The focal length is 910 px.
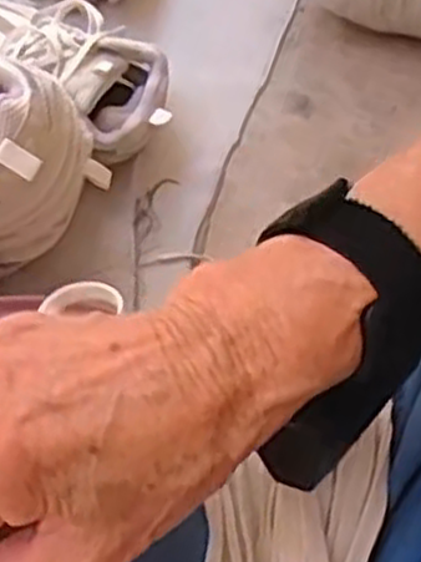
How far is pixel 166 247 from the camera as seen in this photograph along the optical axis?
2.845 feet

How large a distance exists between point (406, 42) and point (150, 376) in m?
0.833

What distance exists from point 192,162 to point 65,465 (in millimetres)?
709

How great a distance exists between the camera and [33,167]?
57.7 centimetres

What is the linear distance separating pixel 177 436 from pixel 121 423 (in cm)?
1.6

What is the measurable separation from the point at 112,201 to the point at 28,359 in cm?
63.4

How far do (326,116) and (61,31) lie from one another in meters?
0.296

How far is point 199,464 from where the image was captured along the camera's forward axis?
0.252 metres

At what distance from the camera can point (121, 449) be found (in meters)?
0.243

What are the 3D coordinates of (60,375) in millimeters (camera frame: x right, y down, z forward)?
(-41, 26, 248)

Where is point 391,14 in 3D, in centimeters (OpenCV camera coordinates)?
(19.4, -28.8, 98.2)

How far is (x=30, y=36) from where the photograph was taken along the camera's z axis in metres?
0.852

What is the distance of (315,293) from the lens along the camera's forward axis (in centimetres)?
26.5

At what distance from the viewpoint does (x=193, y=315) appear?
0.878ft

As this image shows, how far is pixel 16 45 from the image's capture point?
86.0cm

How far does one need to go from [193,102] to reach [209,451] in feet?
2.434

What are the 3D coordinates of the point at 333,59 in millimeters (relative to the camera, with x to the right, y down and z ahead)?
(134, -244, 997)

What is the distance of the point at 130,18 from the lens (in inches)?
39.00
